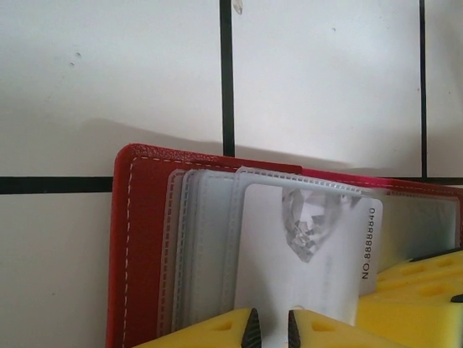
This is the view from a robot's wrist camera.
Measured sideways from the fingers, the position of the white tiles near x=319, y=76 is 1.8 centimeters to the right.
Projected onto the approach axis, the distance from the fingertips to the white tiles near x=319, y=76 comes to 6.1 centimeters.
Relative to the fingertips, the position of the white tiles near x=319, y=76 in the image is higher.
